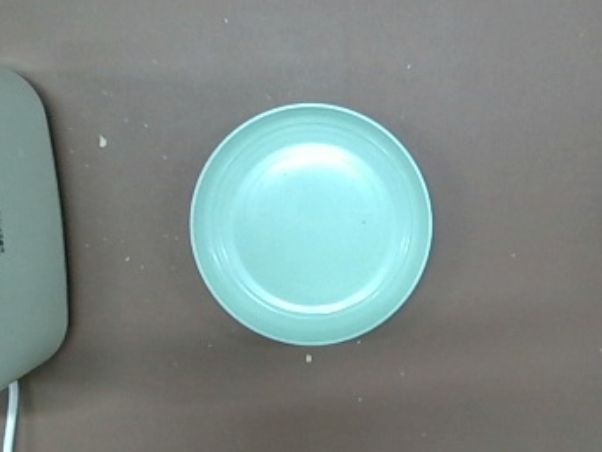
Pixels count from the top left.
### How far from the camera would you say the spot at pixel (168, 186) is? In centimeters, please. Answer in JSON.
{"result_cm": 58.1}

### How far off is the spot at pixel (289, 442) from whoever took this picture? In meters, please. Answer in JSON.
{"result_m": 0.594}

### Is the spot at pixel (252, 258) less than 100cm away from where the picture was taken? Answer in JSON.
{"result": true}

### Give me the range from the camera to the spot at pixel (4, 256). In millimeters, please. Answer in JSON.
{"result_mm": 469}

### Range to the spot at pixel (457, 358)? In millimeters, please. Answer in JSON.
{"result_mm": 582}

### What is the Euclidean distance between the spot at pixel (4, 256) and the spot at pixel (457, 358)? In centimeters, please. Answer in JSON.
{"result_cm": 36.8}

